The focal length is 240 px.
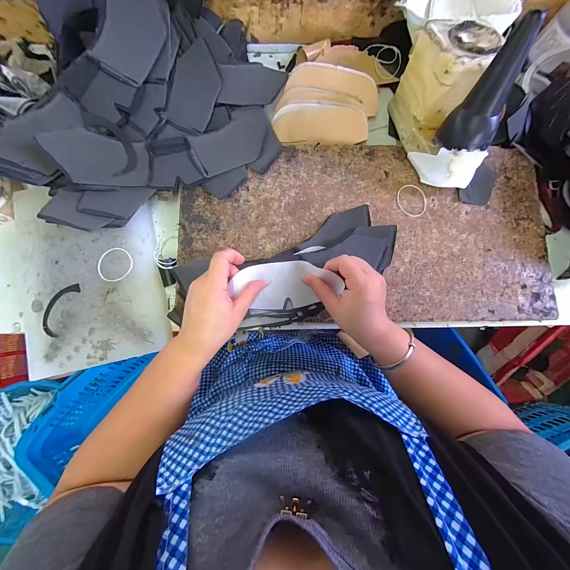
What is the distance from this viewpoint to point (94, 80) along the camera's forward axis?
1.104 feet

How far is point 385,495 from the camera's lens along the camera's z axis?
0.167m

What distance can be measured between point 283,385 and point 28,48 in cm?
74.3

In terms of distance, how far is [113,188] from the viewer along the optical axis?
0.362 metres

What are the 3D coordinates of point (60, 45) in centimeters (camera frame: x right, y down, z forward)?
(-32.2, -34.5, 35.1)

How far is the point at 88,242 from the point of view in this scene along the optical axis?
37.8 cm

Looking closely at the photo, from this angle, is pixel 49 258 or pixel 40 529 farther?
pixel 49 258

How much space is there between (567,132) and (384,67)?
314 millimetres

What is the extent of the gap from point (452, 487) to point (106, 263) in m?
0.473

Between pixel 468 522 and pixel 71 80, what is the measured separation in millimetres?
617

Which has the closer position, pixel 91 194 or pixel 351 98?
pixel 91 194

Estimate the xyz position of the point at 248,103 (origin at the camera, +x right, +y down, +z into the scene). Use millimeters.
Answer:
(-62, -309, 416)

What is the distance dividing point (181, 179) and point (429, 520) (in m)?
0.464

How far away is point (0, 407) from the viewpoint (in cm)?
94.8

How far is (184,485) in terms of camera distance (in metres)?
0.183

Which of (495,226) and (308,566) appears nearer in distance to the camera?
(308,566)

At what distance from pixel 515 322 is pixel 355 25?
0.587 metres

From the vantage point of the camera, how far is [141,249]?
378 mm

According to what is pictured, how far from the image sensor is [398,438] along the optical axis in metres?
0.203

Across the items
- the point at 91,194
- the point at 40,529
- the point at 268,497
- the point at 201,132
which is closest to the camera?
the point at 268,497

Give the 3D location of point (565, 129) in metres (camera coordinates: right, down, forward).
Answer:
(0.441, -0.245, 0.385)

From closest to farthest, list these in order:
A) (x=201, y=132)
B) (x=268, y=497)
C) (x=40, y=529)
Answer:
(x=268, y=497) < (x=40, y=529) < (x=201, y=132)

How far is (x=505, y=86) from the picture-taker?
29.4cm
